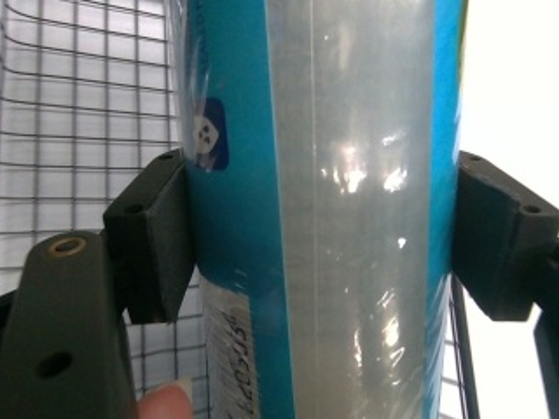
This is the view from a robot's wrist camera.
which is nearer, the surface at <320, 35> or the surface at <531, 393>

surface at <320, 35>

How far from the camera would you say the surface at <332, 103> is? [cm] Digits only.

7

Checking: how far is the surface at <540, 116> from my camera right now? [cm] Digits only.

29

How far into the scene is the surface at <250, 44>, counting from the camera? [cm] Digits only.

7

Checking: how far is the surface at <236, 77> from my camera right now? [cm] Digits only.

7

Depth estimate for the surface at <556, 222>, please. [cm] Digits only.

8

